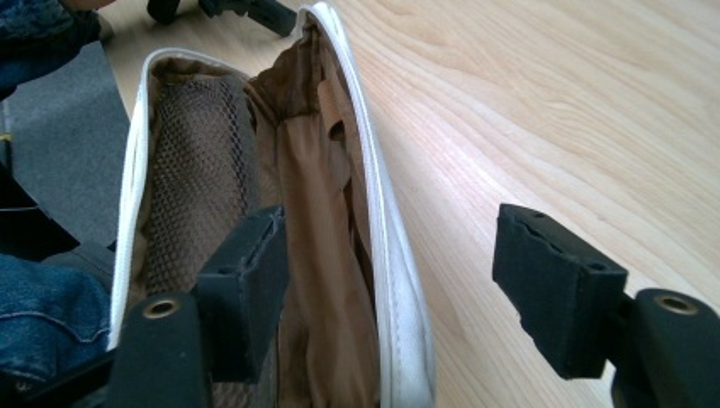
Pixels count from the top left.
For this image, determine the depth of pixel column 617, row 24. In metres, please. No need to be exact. 0.30 metres
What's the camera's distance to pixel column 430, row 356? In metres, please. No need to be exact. 0.10 metres
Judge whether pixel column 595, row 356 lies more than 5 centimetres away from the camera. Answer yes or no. yes
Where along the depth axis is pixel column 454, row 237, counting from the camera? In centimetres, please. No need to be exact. 22 centimetres
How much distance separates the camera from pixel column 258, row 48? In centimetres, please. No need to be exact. 32 centimetres
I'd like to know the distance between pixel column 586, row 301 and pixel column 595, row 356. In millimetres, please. 13 millimetres
